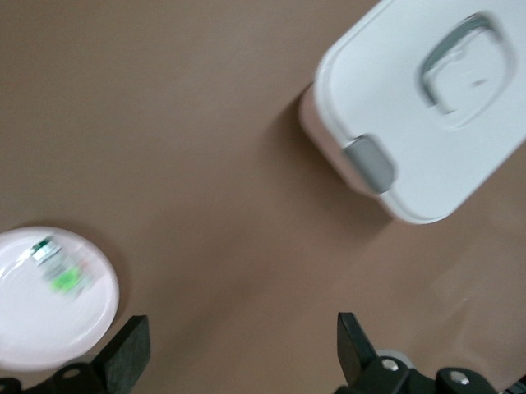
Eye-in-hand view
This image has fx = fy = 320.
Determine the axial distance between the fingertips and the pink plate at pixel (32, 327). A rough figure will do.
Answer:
0.25 meters.
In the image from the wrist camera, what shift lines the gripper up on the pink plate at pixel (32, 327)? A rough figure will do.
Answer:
Left by 0.30 meters, then down by 0.13 meters.
